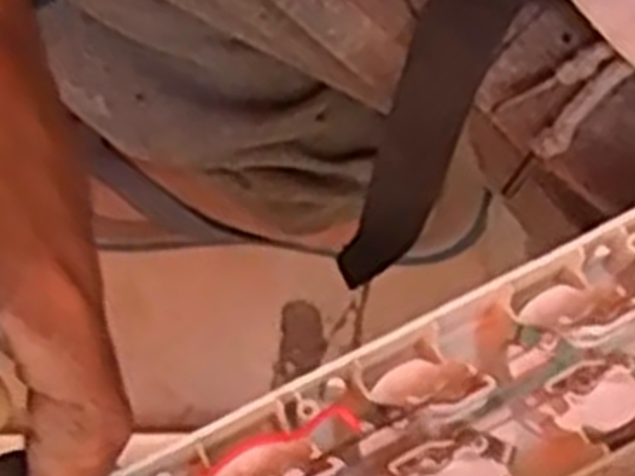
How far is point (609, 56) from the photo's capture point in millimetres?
385

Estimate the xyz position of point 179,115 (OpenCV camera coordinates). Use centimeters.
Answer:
(-6.3, -5.6, 59.0)

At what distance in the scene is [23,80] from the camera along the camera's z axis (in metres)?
0.266

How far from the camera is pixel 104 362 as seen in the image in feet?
0.904

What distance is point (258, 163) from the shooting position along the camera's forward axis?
61.6 cm

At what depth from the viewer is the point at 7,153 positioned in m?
0.259

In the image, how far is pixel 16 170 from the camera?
0.260 meters

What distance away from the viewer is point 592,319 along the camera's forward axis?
1.061 feet

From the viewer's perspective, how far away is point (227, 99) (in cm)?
60.0

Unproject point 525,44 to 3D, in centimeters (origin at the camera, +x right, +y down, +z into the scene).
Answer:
(6.5, -6.0, 39.9)

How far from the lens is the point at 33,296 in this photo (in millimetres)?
264

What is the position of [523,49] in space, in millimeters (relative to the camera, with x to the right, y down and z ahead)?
(64, -58, 400)
